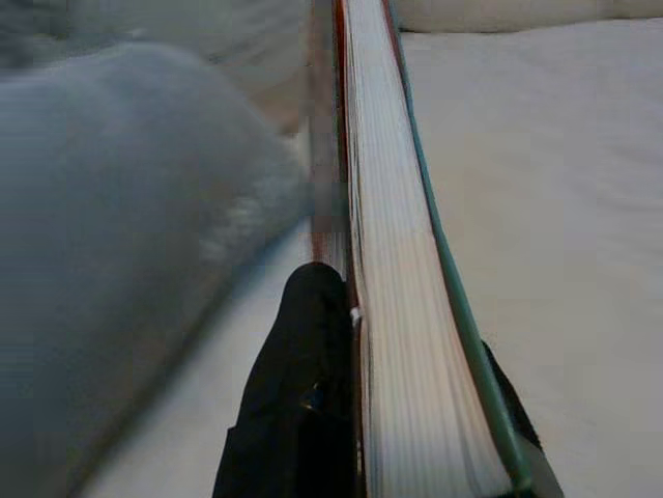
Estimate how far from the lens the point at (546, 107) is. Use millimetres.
570
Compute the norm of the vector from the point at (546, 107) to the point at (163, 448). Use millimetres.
595
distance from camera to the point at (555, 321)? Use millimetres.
299
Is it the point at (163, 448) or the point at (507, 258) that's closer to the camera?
point at (163, 448)
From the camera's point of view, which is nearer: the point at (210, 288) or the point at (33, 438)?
point at (33, 438)
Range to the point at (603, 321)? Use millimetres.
295
